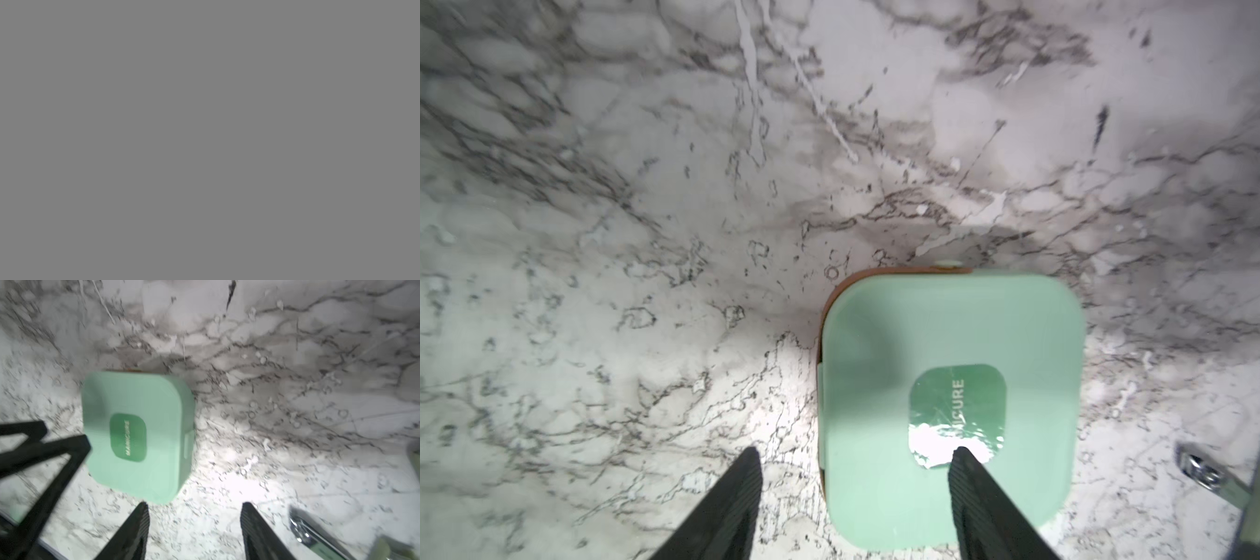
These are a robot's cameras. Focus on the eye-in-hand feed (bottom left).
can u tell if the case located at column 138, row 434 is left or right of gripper left
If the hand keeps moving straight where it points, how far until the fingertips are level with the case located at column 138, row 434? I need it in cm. 5.9
